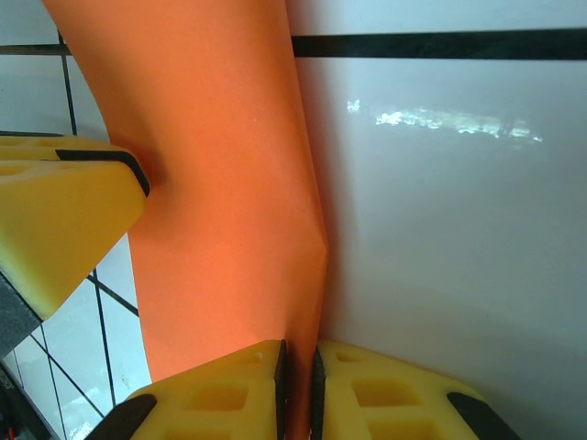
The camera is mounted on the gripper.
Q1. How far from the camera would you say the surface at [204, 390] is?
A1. 3 in.

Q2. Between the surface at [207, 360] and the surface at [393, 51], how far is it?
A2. 4 in.

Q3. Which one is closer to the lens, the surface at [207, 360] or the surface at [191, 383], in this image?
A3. The surface at [191, 383].

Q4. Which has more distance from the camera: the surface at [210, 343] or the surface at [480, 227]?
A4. The surface at [210, 343].

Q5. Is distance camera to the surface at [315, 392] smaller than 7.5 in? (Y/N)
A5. Y.

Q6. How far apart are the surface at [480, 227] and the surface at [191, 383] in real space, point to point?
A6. 2 in.

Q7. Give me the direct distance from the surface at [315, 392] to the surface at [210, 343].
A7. 2 in.

